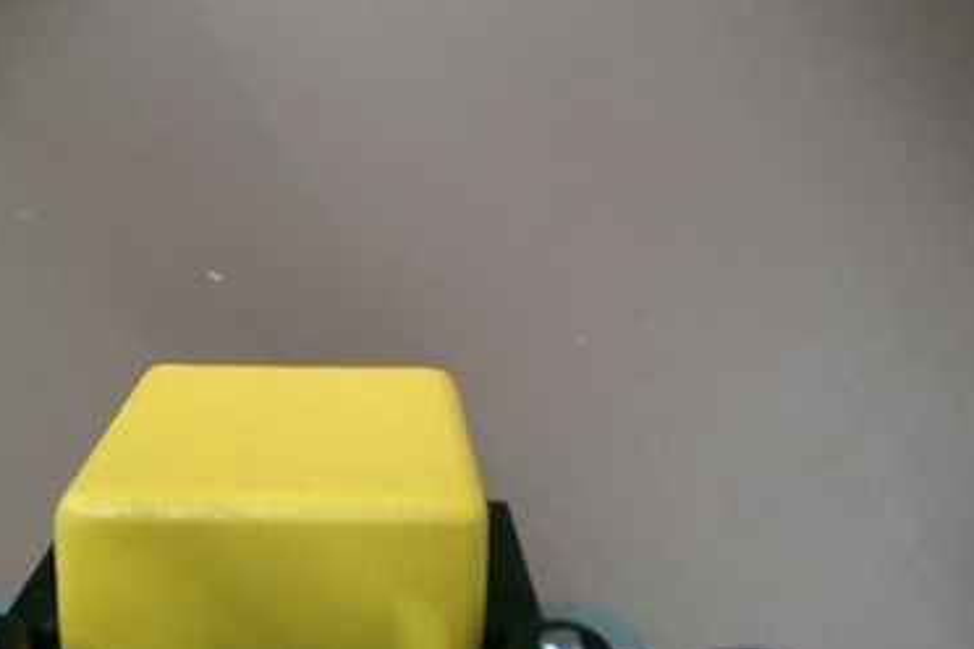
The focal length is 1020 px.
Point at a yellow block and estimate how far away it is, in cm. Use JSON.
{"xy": [270, 543], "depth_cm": 11.7}
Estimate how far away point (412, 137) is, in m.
0.514
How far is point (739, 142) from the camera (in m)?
0.508
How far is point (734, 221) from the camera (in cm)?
51.1
